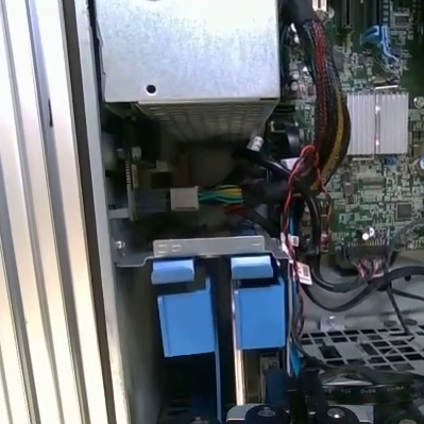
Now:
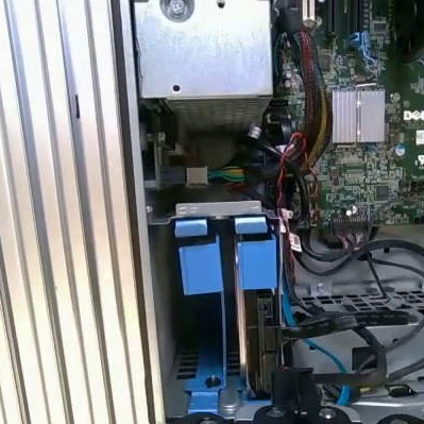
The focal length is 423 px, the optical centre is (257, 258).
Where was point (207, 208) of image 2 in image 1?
[194, 245]
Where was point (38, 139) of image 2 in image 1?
[5, 151]
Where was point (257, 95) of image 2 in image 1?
[259, 97]
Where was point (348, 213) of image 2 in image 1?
[364, 236]
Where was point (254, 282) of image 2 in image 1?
[256, 339]
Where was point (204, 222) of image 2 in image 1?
[190, 264]
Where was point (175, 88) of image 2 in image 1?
[150, 89]
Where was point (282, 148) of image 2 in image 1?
[289, 163]
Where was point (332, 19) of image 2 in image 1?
[346, 10]
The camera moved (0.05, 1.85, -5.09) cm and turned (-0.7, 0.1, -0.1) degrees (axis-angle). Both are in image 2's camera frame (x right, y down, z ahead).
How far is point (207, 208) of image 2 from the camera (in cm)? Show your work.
Same point in image 1: (194, 245)
Lens distortion: small
Without the rotation = (194, 245) rotated by (0.7, -0.1, 0.1) degrees = (193, 240)
Disparity in y = 240 - 208 = 32 px
Pixels from centre = 240 - 258 = -18 px
Depth = (focal length * move down - pixels from centre * move ahead) / disparity = (423 * 1.85 - (-18) * (-5.09)) / 32 = (782.55 - 91.62) / 32 = 690.93 / 32 = 21.6 cm
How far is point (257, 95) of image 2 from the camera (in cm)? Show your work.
Same point in image 1: (259, 97)
Lens distortion: small
Without the rotation = (259, 97) rotated by (0.7, -0.1, 0.1) degrees = (259, 91)
Disparity in y = 91 - 95 = -4 px, too small to triangulate
Depth by eye ≈ 20.2 cm
